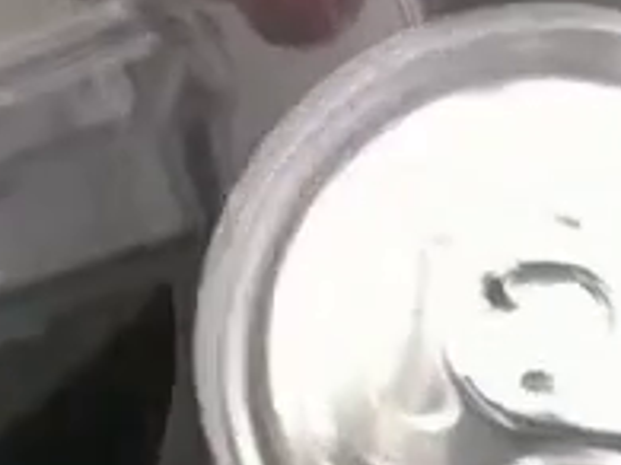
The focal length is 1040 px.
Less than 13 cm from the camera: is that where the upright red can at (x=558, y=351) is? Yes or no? Yes.
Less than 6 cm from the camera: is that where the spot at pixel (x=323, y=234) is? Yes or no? No.
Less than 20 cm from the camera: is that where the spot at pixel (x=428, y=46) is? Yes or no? Yes.
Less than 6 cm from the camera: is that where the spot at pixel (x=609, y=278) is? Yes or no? No.
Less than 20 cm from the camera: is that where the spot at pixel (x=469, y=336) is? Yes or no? Yes.
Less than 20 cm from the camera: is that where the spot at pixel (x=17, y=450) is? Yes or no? Yes.
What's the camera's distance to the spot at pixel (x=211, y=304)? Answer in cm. Roughly 9.0 cm from the viewpoint.
